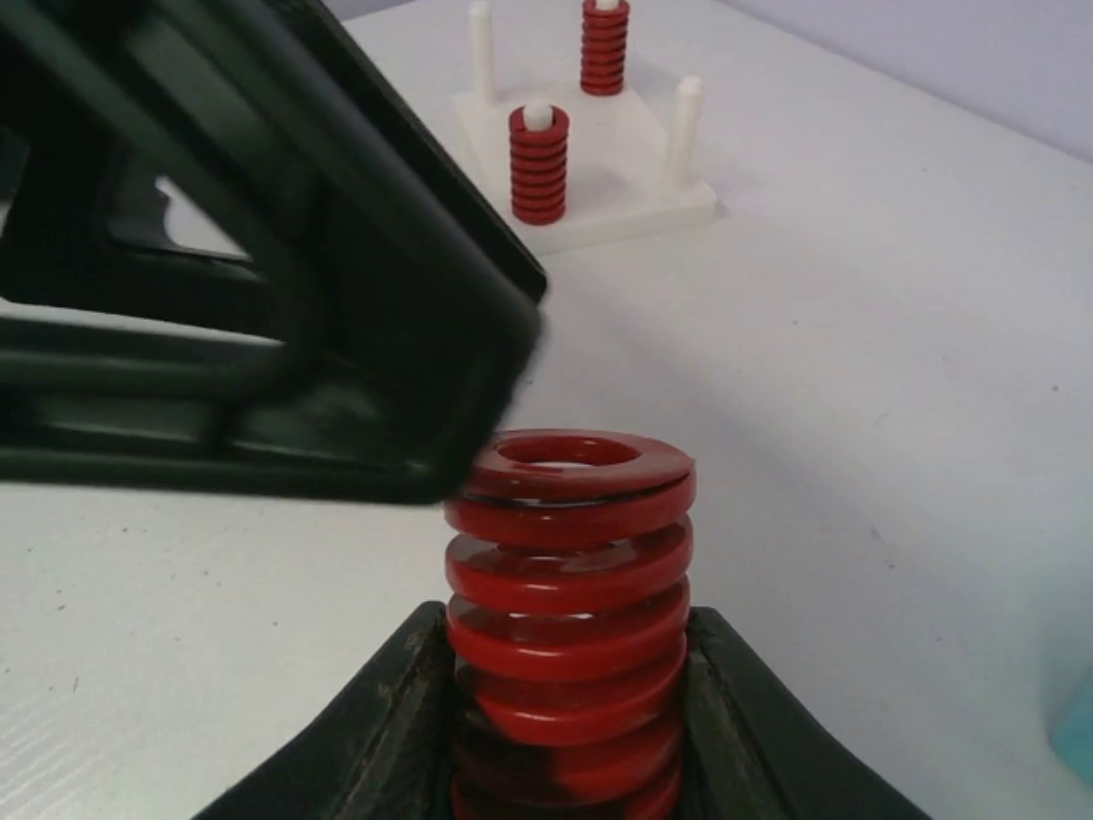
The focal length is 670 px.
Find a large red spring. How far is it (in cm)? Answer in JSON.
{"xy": [571, 556], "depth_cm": 7.4}
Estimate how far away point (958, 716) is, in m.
0.220
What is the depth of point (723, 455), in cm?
28.4
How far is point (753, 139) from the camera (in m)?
0.445
